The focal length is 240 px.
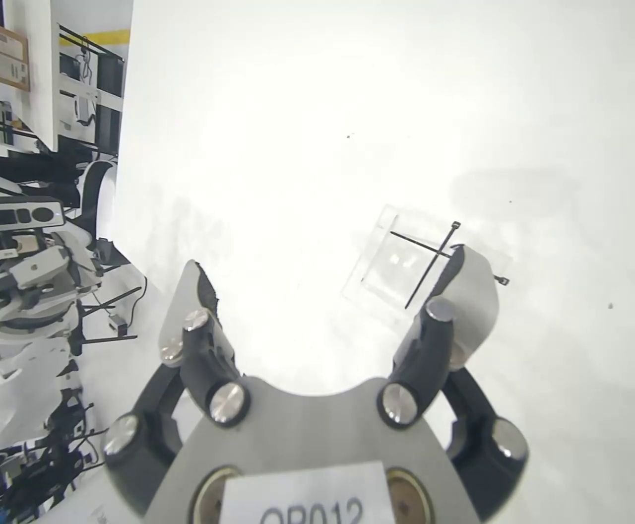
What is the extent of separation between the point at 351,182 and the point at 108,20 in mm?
2973

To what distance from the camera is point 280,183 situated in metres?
0.285

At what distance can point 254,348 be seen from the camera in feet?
1.076

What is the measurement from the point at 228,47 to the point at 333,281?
0.358 metres

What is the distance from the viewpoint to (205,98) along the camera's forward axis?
345 mm

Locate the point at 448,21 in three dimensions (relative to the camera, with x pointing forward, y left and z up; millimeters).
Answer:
(183, -105, 187)

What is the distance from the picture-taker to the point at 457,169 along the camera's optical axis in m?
0.190

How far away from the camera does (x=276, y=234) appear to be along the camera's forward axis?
0.967 ft

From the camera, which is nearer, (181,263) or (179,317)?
(179,317)

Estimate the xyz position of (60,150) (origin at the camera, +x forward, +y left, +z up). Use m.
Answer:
(1.620, 1.928, 0.734)

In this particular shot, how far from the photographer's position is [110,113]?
6.232ft

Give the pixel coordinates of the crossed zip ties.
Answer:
(420, 244)

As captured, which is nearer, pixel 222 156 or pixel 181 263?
pixel 222 156

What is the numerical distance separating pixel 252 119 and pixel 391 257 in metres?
0.257

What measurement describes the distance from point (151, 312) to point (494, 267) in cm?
255.9

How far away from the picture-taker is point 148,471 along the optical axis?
2.11 inches

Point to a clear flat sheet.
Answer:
[382, 277]

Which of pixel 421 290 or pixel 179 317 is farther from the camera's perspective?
pixel 421 290

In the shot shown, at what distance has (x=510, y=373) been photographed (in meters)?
0.182
